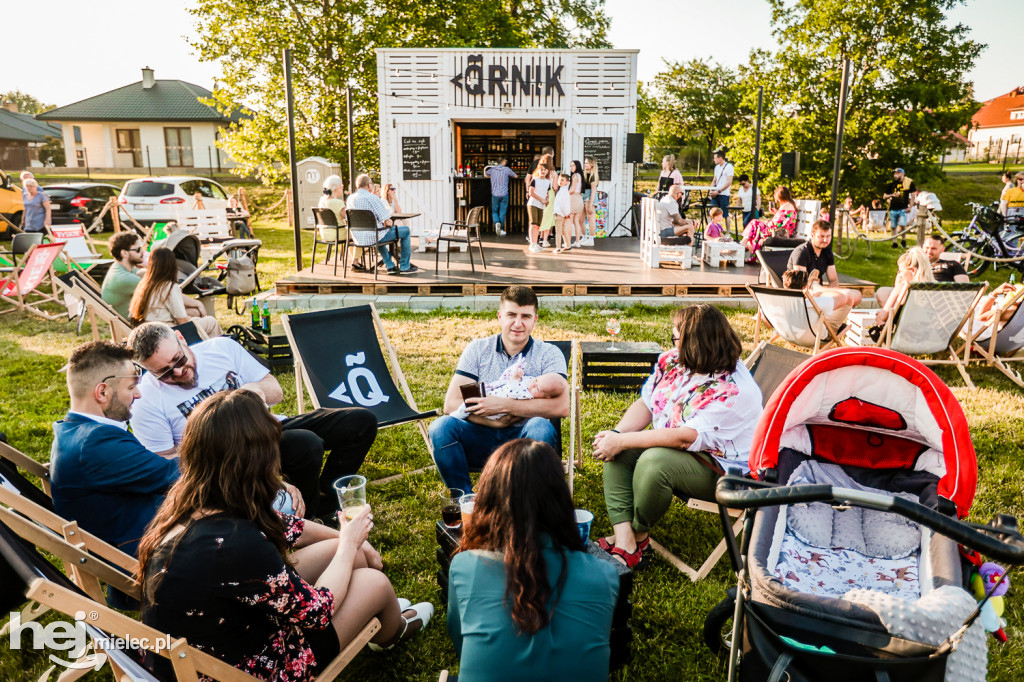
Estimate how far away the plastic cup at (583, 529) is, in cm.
239.3
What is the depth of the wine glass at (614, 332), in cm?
533.6
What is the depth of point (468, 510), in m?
2.374
